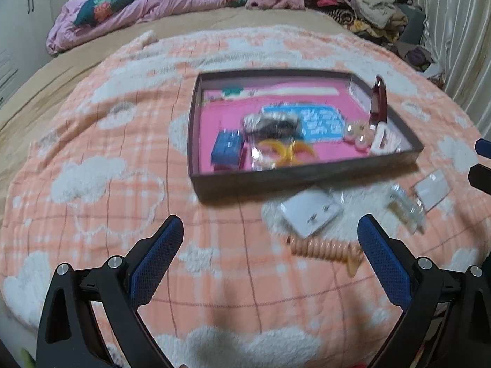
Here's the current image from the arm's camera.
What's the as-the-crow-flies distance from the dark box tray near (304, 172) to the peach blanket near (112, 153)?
roughly 259 millimetres
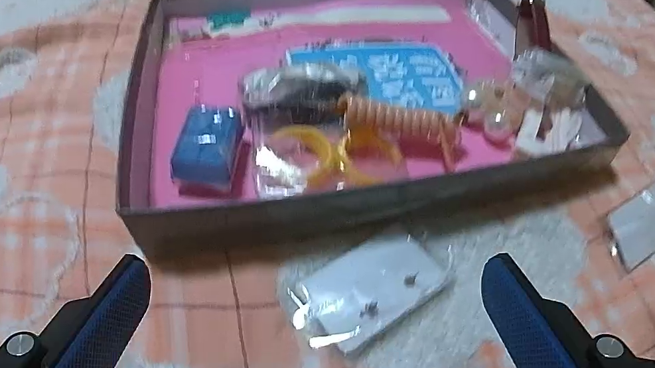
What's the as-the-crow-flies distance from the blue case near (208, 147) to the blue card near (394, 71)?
roughly 151 millimetres
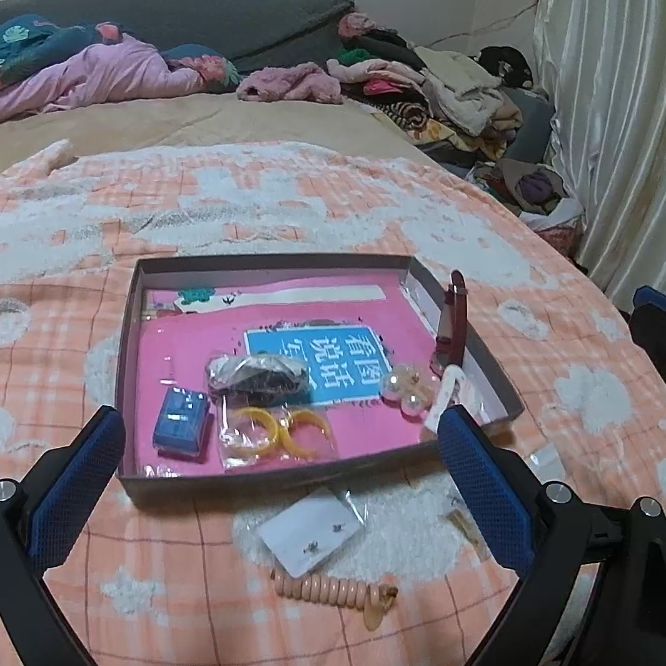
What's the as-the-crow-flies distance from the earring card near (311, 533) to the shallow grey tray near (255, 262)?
roughly 263 millimetres
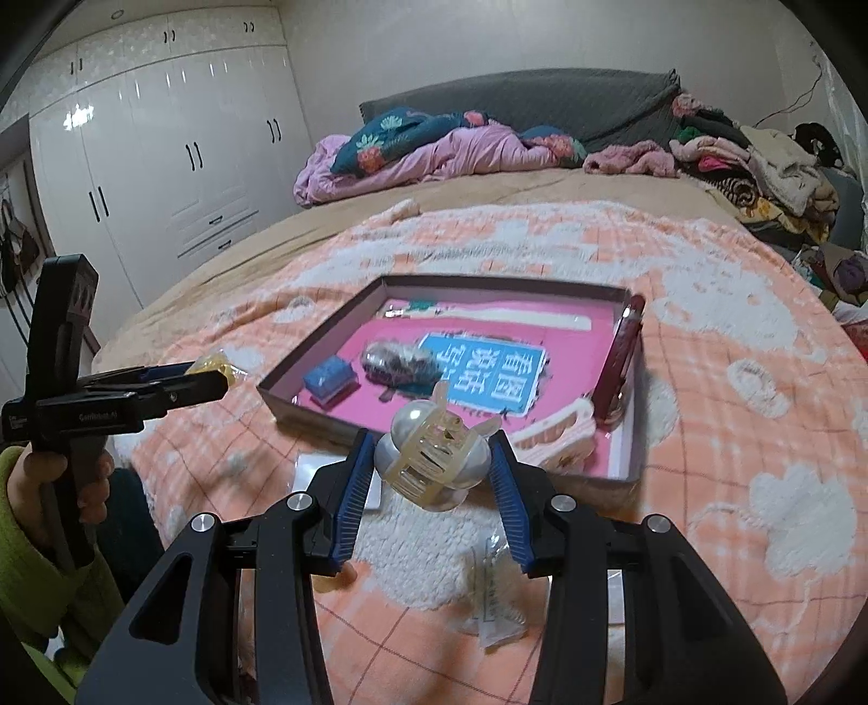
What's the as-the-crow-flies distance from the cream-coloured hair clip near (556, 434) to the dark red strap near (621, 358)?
roughly 75 millimetres
